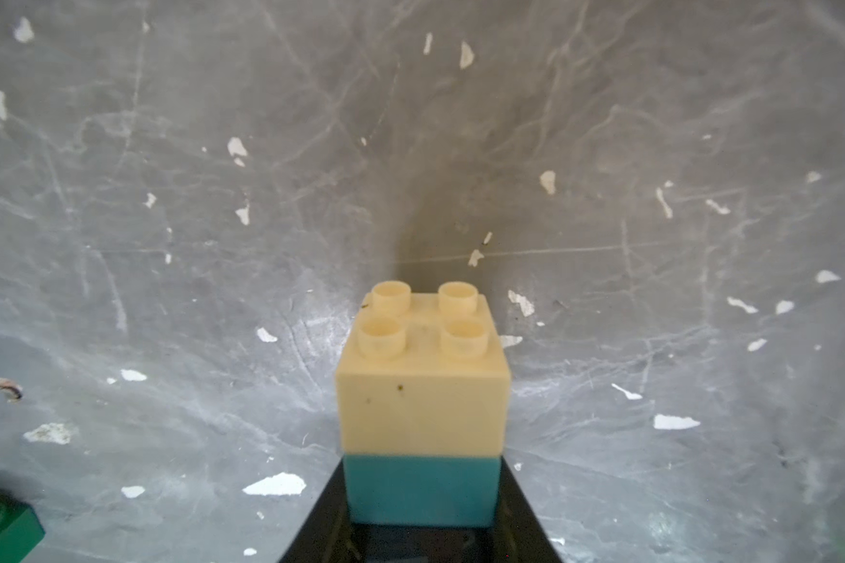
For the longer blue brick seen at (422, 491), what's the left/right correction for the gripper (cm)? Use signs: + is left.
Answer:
-0.1
